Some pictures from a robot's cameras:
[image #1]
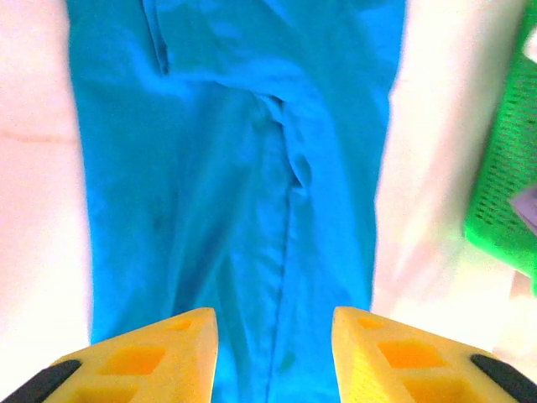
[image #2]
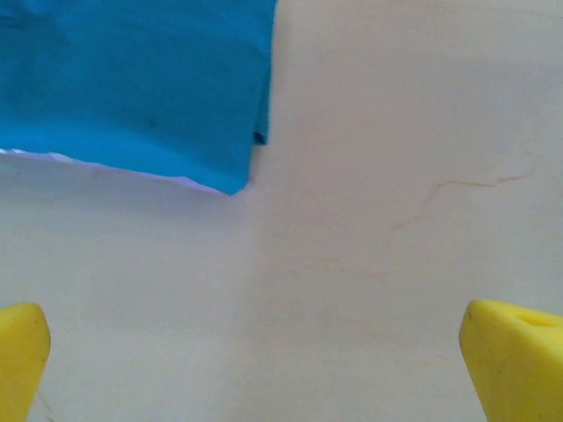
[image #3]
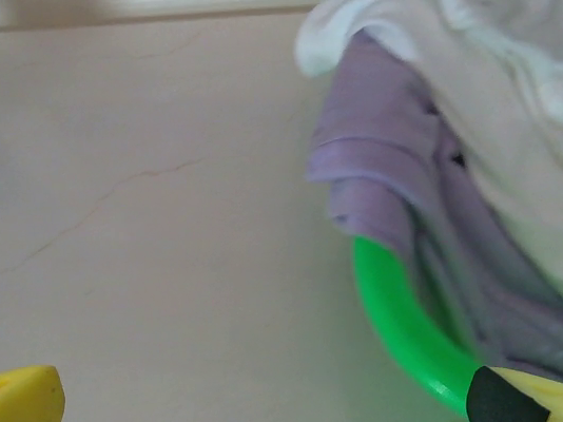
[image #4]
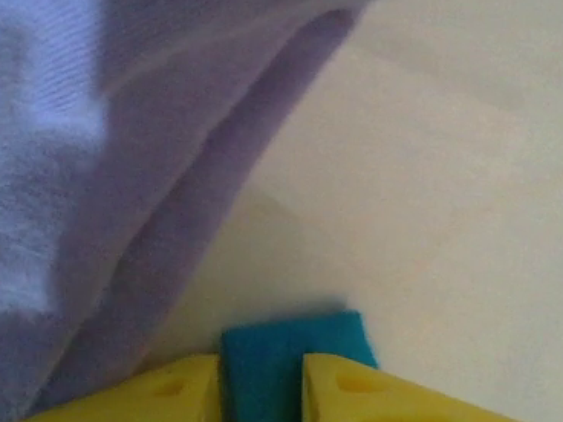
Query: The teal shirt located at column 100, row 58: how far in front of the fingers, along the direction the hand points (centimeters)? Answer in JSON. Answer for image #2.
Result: {"result_cm": 16.8}
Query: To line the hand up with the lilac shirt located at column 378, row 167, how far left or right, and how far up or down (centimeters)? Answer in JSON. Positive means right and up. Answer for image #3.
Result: {"right_cm": 4.6, "up_cm": 2.3}
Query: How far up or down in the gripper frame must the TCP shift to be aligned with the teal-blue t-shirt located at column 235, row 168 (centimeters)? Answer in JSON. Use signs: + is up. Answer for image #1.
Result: {"up_cm": 0.3}
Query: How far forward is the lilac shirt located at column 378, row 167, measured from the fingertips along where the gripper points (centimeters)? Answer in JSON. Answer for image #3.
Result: {"result_cm": 9.7}
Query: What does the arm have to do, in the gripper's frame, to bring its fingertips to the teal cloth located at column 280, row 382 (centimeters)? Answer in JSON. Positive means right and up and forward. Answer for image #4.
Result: {"right_cm": 0.3, "up_cm": 0.4, "forward_cm": -0.3}
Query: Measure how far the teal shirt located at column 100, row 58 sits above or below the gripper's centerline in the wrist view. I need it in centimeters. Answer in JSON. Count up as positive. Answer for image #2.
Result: {"up_cm": 2.9}
